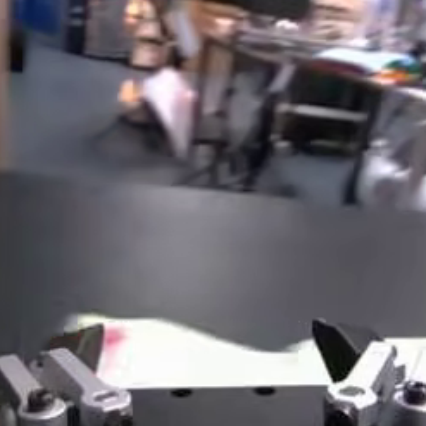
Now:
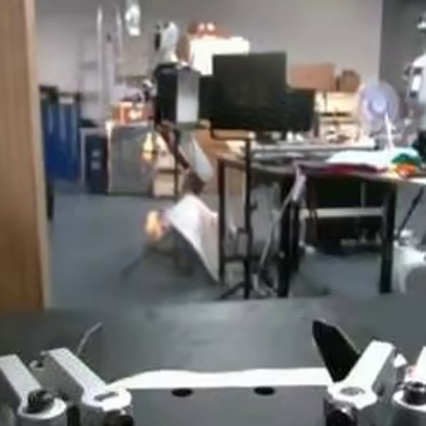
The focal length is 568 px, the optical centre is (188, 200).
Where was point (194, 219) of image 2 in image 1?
[169, 95]
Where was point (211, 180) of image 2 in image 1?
[194, 56]
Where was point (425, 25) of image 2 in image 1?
out of view
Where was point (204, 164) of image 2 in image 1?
[189, 38]
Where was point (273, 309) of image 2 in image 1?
[241, 205]
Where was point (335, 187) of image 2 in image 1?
[320, 84]
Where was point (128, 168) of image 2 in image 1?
[109, 30]
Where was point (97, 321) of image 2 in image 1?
[40, 190]
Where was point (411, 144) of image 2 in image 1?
[407, 51]
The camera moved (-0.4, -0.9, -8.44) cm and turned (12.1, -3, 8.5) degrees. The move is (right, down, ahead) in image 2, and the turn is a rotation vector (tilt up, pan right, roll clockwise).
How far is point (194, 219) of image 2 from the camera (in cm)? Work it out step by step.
Same point in image 1: (169, 95)
Lens distortion: small
Corrected for the turn = (169, 95) rotated by (-12.1, 3, -8.5) degrees = (193, 217)
Parallax in y = 217 - 219 = -2 px, too small to triangulate
Estimated depth ~ 342.8 cm
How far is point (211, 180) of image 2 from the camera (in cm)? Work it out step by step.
Same point in image 1: (194, 56)
Lens distortion: small
Corrected for the turn = (194, 56) rotated by (-12.1, 3, -8.5) degrees = (211, 177)
Parallax in y = 177 - 180 = -3 px, too small to triangulate
Estimated depth ~ 403.4 cm
